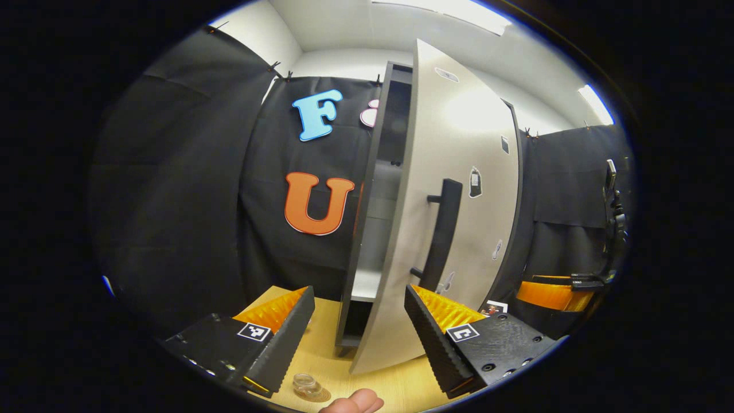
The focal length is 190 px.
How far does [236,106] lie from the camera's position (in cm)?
54.7

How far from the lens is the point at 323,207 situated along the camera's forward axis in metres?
0.770

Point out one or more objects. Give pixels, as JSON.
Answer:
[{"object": "small glass bottle", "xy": [308, 384]}, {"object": "grey cabinet door", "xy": [459, 149]}]

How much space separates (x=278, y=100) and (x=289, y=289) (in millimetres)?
1138

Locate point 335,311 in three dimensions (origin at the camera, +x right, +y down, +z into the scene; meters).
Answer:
(-0.130, 0.497, 0.661)

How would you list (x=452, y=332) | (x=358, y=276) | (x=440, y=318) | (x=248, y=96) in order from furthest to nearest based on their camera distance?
(x=248, y=96) → (x=358, y=276) → (x=440, y=318) → (x=452, y=332)

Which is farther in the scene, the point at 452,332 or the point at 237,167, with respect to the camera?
the point at 237,167

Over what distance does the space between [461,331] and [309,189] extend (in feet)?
2.564

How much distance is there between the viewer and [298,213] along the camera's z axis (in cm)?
76.1

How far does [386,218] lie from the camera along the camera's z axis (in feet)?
1.948

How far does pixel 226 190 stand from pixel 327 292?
702mm

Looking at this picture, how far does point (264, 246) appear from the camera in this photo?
29.82 inches

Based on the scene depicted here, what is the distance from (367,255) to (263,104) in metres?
1.019

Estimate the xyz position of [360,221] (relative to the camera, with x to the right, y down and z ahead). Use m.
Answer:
(-0.009, 0.024, 0.313)

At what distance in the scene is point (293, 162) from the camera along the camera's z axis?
2.552 ft

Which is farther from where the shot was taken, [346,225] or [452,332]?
[346,225]

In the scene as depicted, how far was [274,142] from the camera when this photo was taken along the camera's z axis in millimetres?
759

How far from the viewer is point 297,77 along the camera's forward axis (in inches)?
30.23
